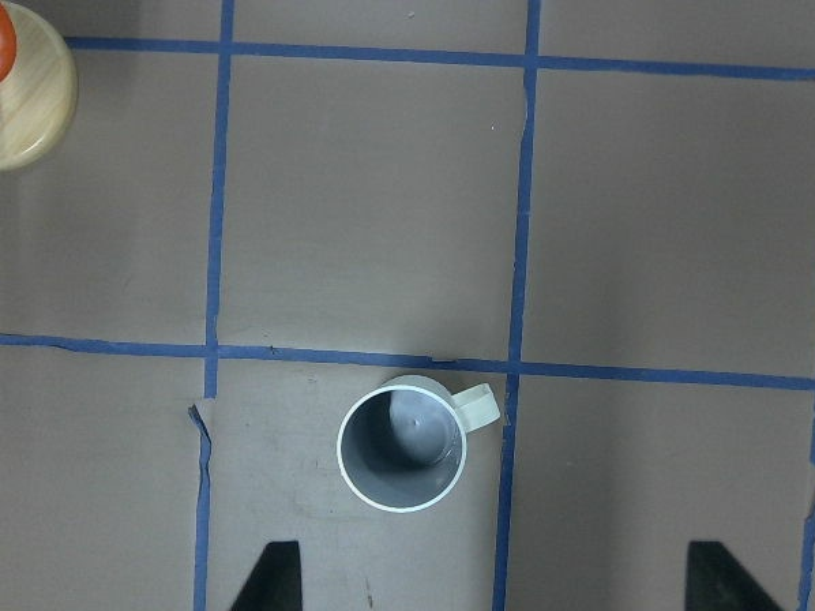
How far to the side of the end effector does the cup lie?
Options: 4.3 centimetres to the left | 4.3 centimetres to the right
4.3 centimetres to the left
Teleop check — nudging the hand 70 centimetres forward, would it still be short of the cup?
Options: Yes | No
No
